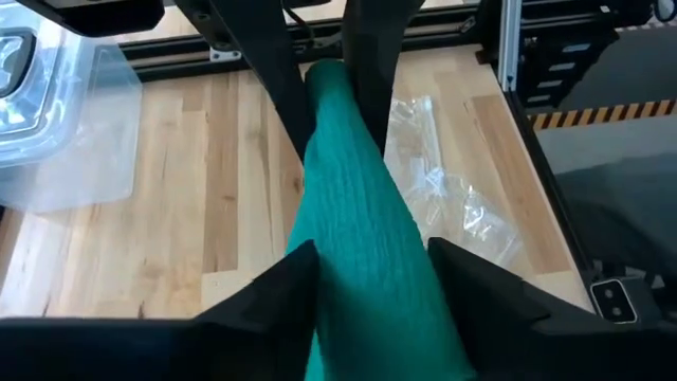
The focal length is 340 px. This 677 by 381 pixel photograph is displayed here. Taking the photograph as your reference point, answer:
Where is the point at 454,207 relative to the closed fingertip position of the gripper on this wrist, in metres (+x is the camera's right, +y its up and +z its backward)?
(0.139, 0.000, -0.339)

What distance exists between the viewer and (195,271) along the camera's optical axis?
42.4 centimetres

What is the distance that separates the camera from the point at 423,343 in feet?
0.24

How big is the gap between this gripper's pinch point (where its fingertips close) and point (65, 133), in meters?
0.37

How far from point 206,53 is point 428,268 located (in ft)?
1.92

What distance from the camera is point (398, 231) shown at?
0.298ft

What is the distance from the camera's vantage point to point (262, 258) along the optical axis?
0.43 metres

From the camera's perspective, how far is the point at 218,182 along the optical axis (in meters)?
0.47

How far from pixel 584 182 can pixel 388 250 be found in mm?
626

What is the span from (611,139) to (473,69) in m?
1.23

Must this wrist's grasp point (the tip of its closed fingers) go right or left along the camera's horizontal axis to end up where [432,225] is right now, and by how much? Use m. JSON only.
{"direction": "right", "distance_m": 0.107}

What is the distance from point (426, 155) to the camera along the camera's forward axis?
484 mm

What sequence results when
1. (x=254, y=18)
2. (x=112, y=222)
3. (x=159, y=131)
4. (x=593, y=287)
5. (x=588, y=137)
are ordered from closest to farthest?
(x=254, y=18)
(x=593, y=287)
(x=112, y=222)
(x=159, y=131)
(x=588, y=137)

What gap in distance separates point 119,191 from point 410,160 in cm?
40.1

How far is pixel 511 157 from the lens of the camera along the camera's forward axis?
48.3 cm

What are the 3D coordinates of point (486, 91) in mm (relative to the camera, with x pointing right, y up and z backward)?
(228, 160, -536)

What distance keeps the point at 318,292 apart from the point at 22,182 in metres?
0.47

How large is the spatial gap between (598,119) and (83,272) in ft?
5.86

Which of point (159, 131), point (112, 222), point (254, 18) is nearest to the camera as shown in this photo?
point (254, 18)

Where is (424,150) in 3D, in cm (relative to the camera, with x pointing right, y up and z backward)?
(11.9, 6.0, -48.6)

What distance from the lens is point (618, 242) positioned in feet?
1.73

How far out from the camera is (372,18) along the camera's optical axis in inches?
3.95

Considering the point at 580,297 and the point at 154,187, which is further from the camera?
the point at 154,187

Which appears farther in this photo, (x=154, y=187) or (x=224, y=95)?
(x=224, y=95)

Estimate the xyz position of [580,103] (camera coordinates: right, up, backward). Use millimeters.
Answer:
(1032, 389, -1461)

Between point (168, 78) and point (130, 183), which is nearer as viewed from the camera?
point (130, 183)

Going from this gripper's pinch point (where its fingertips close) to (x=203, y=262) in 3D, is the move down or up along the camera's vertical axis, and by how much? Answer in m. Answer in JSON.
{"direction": "down", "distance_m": 0.068}
